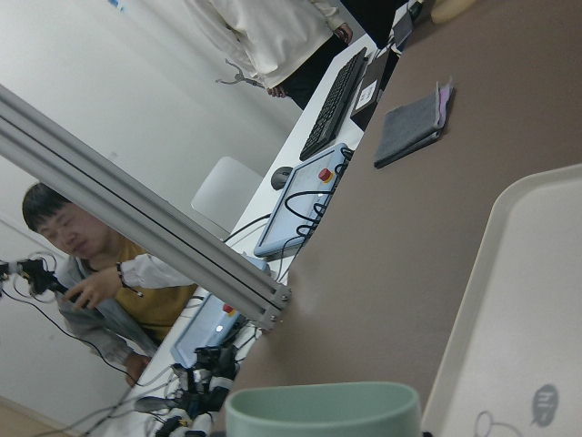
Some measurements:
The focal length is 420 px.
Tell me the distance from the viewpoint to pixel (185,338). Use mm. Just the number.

1042

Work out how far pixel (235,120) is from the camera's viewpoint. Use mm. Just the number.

2806

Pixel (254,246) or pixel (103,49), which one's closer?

pixel (254,246)

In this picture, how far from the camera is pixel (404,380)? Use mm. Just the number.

384

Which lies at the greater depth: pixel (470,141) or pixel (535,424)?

pixel (470,141)

